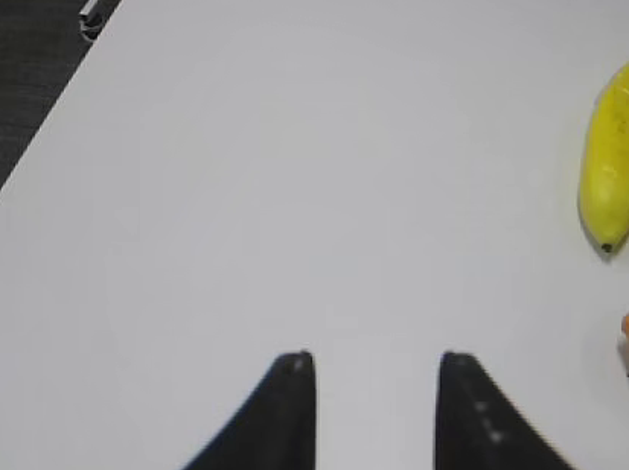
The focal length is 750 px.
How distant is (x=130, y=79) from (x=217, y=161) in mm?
99

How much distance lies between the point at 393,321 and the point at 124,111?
0.740ft

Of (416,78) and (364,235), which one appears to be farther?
(416,78)

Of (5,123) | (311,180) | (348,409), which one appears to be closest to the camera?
(348,409)

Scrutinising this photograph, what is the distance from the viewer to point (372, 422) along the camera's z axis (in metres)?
0.339

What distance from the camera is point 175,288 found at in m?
0.393

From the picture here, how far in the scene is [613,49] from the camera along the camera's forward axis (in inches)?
18.36

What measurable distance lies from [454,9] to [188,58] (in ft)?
0.603

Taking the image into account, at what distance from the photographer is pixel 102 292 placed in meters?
0.397

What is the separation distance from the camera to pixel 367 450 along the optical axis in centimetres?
33.3

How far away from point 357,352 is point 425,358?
0.033 metres

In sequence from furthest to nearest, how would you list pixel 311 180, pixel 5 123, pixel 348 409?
pixel 5 123 > pixel 311 180 > pixel 348 409

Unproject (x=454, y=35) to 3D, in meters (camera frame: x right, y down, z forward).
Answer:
(0.093, -0.133, 0.489)

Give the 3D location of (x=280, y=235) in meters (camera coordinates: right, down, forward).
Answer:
(-0.018, 0.000, 0.406)

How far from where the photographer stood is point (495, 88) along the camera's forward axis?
1.495 ft

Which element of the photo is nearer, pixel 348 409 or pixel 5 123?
pixel 348 409

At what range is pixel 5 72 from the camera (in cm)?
170.2

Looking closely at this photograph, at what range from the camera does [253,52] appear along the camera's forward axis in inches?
19.62

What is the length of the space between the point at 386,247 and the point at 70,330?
0.540 feet

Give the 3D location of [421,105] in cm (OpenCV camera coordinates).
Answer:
(6.5, -7.9, 45.2)

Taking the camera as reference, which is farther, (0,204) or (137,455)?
(0,204)

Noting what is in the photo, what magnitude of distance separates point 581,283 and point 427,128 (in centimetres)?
13.2

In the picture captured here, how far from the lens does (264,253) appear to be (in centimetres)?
40.0
